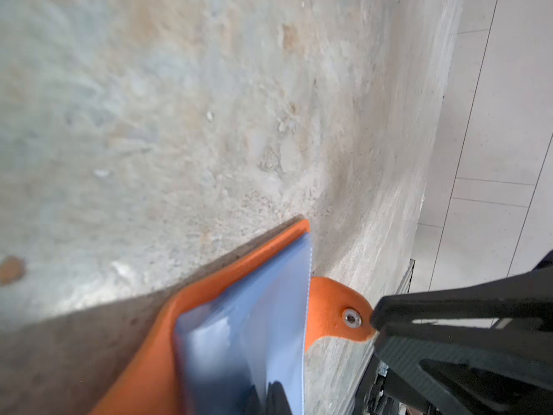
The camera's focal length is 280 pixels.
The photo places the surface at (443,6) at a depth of 13 inches.
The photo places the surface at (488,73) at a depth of 22 inches.
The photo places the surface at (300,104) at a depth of 4 inches.
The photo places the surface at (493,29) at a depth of 21 inches.
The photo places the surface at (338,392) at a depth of 9 inches.
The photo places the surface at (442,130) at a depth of 23 inches.
